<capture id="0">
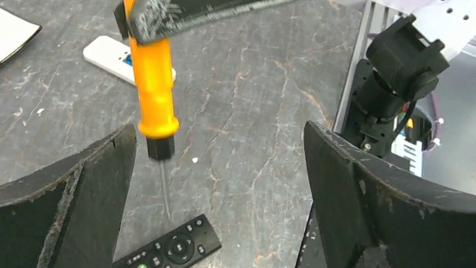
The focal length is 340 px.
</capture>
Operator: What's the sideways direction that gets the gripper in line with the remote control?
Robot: left
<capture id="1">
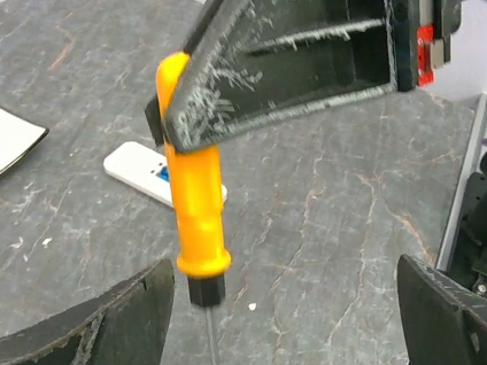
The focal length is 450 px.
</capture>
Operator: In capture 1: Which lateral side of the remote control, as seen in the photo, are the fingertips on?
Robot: right
